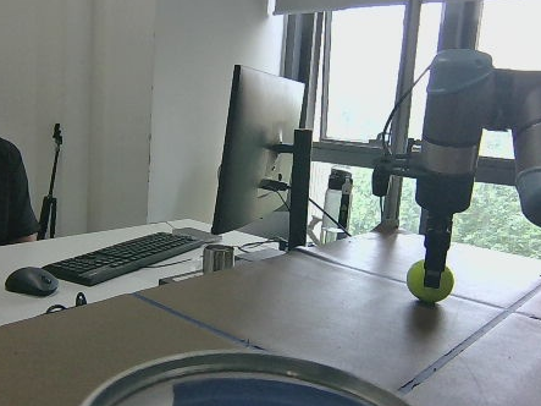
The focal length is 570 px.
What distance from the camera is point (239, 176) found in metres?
1.104

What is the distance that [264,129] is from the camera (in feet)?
3.907

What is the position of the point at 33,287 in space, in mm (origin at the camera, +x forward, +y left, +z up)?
(1046, 449, -161)

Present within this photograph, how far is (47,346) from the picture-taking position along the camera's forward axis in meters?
0.610

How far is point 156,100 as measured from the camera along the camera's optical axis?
7.799 feet

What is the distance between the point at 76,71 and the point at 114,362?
2.173 m

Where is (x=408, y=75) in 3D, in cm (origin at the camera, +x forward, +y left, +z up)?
(133.6, -31.5, 29.3)

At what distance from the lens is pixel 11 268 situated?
1189 mm

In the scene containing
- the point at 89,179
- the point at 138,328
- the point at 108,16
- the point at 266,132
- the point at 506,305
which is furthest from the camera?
the point at 89,179

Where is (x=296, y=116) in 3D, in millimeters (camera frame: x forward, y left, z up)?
(1415, -62, 213)

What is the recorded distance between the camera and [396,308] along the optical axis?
0.845 meters

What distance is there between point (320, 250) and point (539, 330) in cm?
44.4

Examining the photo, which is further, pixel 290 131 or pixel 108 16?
pixel 108 16

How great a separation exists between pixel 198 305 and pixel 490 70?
48.2cm

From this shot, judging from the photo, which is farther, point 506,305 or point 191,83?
point 191,83

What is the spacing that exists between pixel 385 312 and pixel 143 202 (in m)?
1.780

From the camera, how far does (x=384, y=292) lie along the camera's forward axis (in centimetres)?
91.5

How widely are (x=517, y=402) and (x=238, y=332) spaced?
31.0 centimetres

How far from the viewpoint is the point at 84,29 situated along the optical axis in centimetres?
246.7

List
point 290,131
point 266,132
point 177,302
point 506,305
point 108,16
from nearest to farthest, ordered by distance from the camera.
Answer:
1. point 177,302
2. point 506,305
3. point 266,132
4. point 290,131
5. point 108,16

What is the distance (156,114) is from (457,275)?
1649 mm

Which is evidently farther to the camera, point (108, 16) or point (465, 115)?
point (108, 16)

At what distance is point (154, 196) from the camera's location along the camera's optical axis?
2460mm
